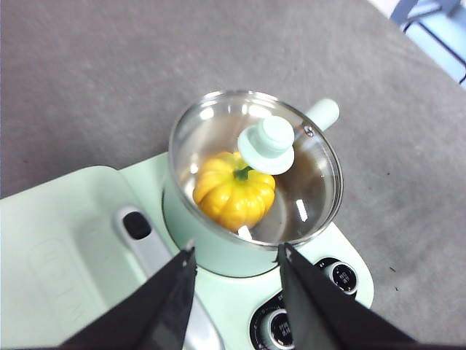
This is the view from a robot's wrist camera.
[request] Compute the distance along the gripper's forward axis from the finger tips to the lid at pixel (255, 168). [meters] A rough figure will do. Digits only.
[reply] 0.14
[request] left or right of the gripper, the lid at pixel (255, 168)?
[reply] right
